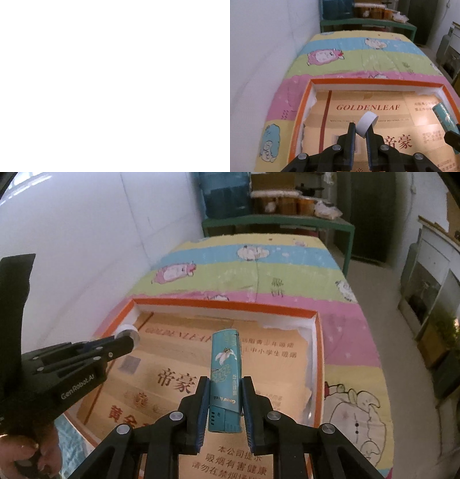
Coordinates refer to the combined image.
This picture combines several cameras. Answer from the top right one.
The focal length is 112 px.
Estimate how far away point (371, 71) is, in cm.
27.3
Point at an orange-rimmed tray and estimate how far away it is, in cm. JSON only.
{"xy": [377, 82], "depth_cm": 21.0}
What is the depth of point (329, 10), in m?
0.65
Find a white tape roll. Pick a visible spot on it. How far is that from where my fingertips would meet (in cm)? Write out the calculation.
Where the fingertips would meet: at (360, 125), depth ≈ 13.1 cm
White tape roll: at (366, 124), depth ≈ 10.7 cm
Forward = object depth − fingertip depth = 10.7 − 13.1 = -2.4 cm
Right of the fingertips ≈ 0.6 cm
Down from the fingertips ≈ -0.7 cm
Straight-line distance = √(forward² + right² + down²) = √((-2.4)² + 0.6² + (-0.7)²) = 2.6 cm
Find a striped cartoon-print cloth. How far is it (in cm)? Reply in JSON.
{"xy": [359, 57], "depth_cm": 31.5}
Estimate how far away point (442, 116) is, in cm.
12.3
